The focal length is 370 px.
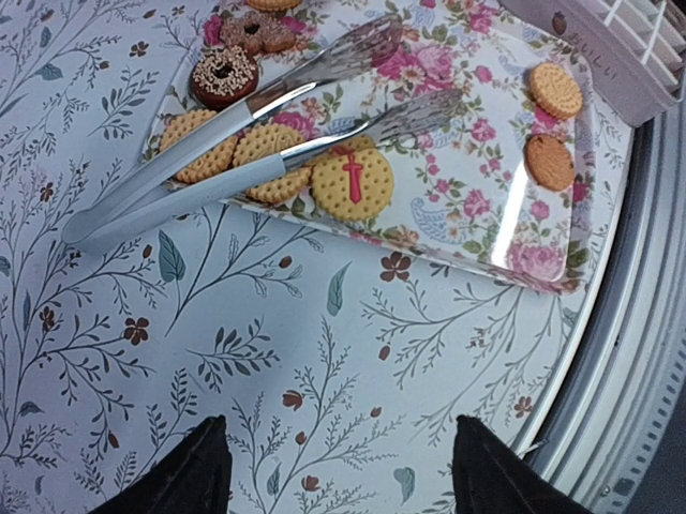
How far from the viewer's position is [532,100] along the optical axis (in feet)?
0.766

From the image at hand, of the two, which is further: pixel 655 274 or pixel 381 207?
pixel 655 274

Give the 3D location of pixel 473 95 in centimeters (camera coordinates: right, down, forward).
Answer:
(9.3, -11.0, 22.9)

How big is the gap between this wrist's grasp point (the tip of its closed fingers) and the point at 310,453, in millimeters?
124

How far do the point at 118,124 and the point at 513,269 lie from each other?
286 mm

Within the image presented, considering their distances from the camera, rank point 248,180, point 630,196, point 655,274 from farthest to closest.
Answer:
point 630,196 → point 655,274 → point 248,180

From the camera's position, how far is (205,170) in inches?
7.86

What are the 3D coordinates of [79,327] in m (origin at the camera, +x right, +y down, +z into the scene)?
(-0.171, 0.049, 0.194)

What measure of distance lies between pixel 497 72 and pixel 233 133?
0.195 m

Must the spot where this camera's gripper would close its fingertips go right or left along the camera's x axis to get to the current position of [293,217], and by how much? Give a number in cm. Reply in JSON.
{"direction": "left", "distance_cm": 2.6}

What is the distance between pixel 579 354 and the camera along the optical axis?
0.741 ft

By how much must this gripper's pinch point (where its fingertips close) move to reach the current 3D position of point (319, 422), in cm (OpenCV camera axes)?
(-1.2, 4.8, 10.5)

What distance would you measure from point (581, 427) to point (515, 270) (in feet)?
0.446

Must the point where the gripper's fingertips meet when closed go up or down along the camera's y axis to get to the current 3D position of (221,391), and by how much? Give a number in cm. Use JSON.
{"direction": "down", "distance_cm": 3.0}

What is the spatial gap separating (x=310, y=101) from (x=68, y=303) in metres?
0.210

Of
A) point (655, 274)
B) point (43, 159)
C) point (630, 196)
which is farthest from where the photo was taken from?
point (630, 196)

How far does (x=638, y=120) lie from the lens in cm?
23.4

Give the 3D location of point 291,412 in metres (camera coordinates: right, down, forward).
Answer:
(-0.029, 0.094, 0.198)

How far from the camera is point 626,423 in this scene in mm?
209

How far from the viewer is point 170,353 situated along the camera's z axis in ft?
0.649

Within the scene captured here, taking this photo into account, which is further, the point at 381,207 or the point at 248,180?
the point at 381,207

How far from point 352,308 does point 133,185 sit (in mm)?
154

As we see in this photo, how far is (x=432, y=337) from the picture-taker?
21.0 centimetres

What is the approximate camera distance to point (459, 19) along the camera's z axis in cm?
24.0

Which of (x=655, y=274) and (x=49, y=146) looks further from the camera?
(x=655, y=274)

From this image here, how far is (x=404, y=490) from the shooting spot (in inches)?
7.70

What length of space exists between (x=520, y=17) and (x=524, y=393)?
0.984 ft
